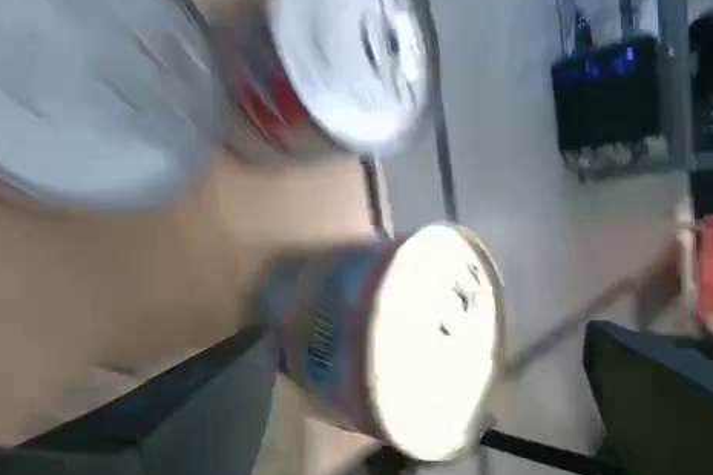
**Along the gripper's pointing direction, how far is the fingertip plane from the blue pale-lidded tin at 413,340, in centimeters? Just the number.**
5.1

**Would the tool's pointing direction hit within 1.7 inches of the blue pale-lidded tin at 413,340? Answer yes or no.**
yes

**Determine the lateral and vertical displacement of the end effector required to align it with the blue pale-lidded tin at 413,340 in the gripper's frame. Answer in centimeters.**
0.3 left, 2.9 down

